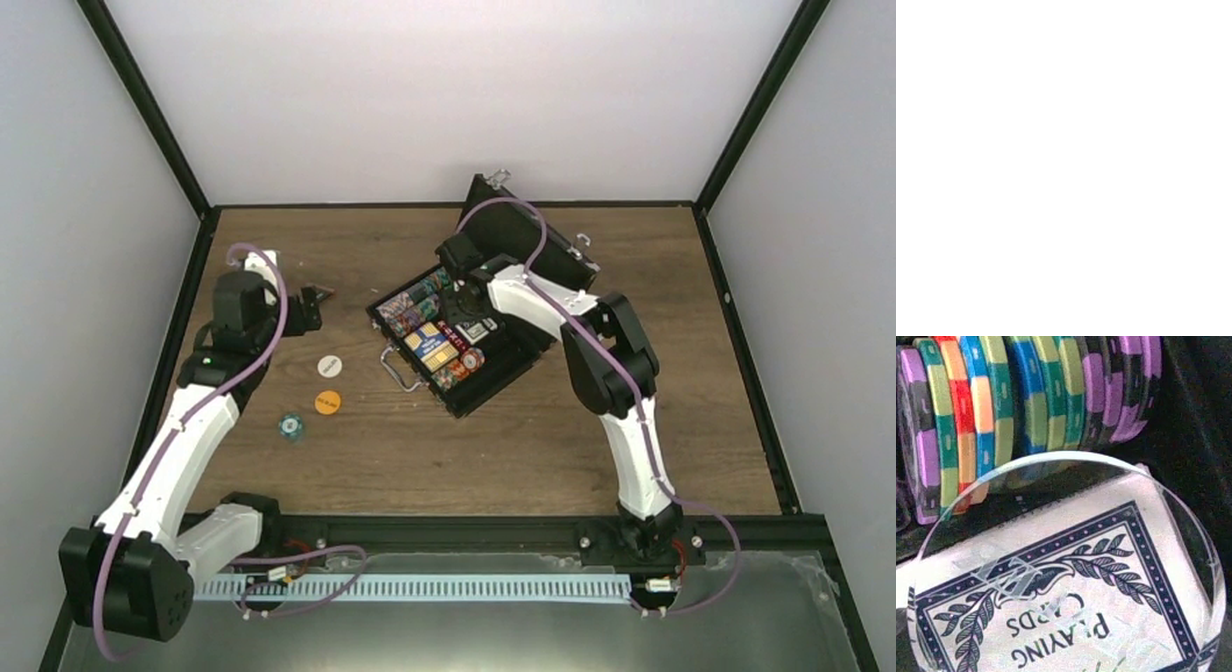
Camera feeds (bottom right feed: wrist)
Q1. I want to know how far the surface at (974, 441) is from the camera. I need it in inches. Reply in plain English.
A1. Seen from the camera, the surface at (974, 441) lies at a depth of 3.4 in.

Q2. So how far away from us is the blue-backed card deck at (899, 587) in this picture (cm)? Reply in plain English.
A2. From the lens, the blue-backed card deck at (899, 587) is about 10.0 cm away.

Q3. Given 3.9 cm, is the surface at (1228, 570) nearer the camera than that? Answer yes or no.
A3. No

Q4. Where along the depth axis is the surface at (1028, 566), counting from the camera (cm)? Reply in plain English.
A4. The surface at (1028, 566) is at a depth of 9.6 cm.

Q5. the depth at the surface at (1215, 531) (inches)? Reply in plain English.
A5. The surface at (1215, 531) sits 3.7 in from the camera.

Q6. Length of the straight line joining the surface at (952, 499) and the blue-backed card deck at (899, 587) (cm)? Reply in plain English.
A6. Going straight from the surface at (952, 499) to the blue-backed card deck at (899, 587) covers 2.5 cm.

